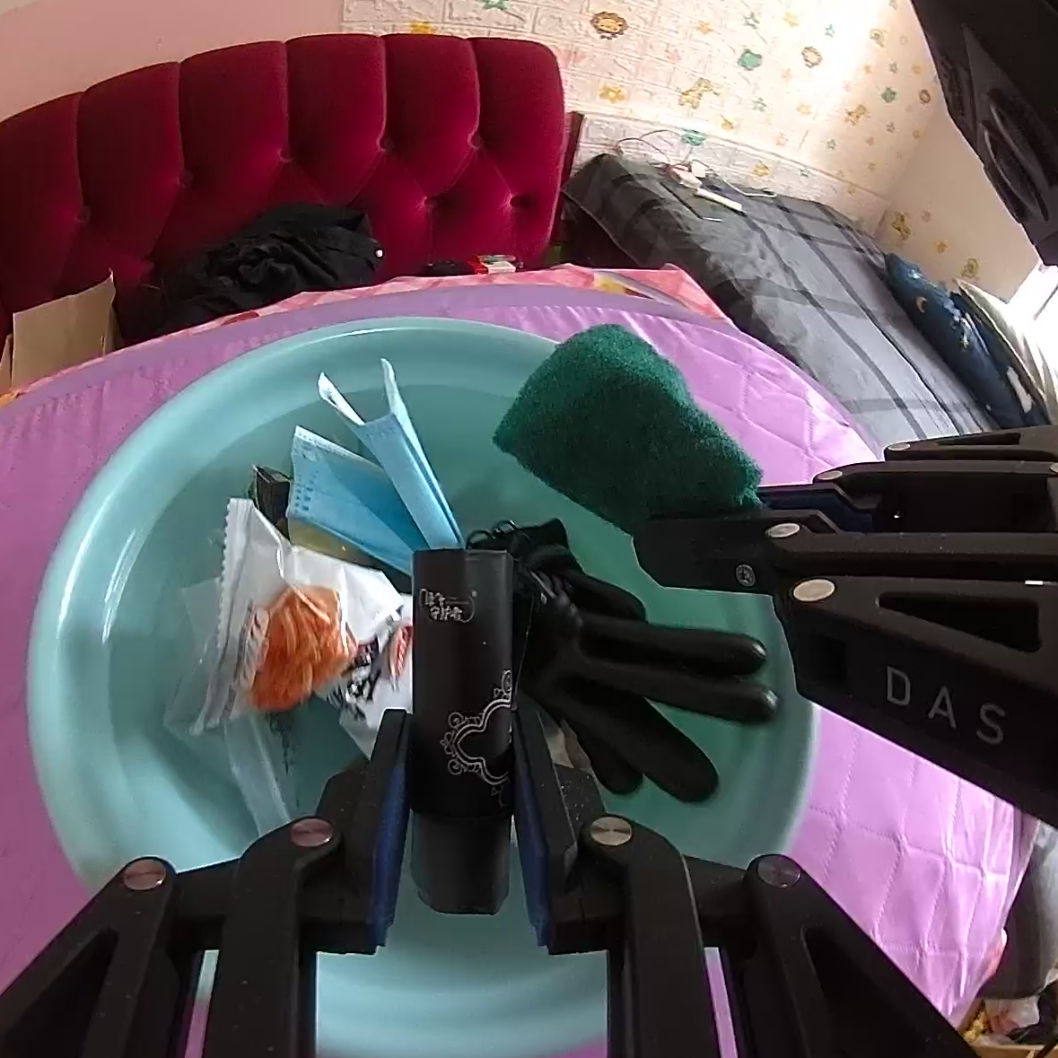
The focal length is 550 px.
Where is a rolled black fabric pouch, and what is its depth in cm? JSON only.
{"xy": [463, 683], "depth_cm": 10.2}
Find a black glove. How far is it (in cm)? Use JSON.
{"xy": [645, 683], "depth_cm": 18.6}
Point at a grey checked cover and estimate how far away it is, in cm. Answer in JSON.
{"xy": [780, 261], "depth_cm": 91.7}
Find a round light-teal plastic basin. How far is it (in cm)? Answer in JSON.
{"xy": [107, 539], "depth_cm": 16.7}
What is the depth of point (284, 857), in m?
0.070
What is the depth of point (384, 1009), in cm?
12.0
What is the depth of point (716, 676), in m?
0.175
